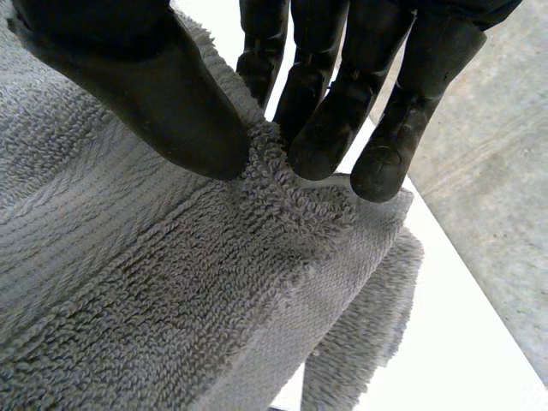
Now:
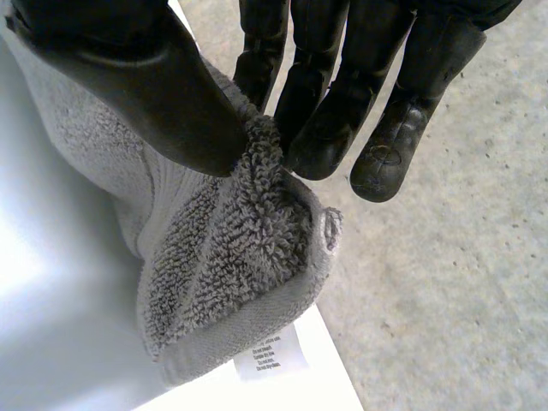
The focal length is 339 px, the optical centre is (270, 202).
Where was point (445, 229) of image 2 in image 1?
out of view
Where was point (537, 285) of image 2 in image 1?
out of view
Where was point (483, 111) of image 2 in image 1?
out of view
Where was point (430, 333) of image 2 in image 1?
out of view
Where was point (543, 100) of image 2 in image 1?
out of view
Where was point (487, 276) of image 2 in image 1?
out of view
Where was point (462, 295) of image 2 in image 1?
out of view
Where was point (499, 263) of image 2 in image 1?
out of view
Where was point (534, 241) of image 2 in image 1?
out of view
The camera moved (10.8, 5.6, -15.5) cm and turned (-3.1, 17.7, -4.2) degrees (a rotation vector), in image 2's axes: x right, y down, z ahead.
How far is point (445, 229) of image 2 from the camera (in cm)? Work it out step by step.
Match in image 1: out of view, so can't triangulate
Estimated depth ≈ 57.5 cm
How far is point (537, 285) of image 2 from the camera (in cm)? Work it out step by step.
Match in image 1: out of view, so can't triangulate
Estimated depth ≈ 51.4 cm
